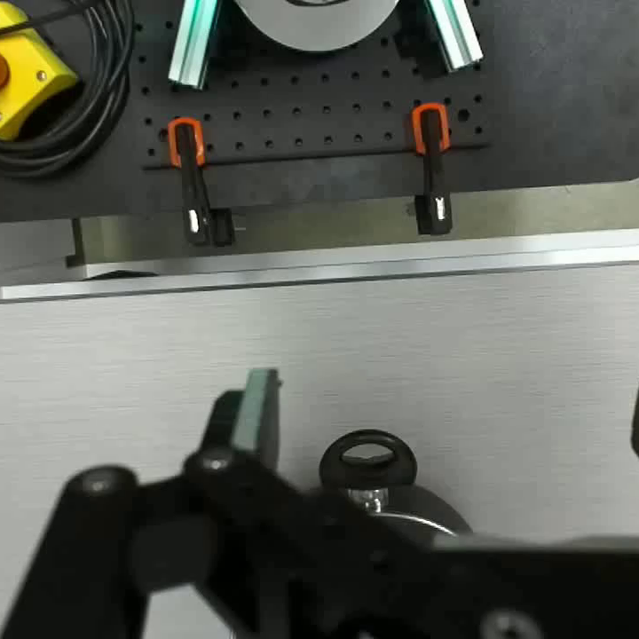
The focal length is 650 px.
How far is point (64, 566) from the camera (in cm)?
8.9
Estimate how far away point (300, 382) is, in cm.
65.4
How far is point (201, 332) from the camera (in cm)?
64.7
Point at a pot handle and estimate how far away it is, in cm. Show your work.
Location: (384, 471)
Edge pixels: (320, 459), (415, 459)
Span in the image = 415 - 320 = 95 px
True span ~ 8.2 cm
Depth = focal length * true span / span in the image = 650 * 8.2 / 95 = 56.1 cm
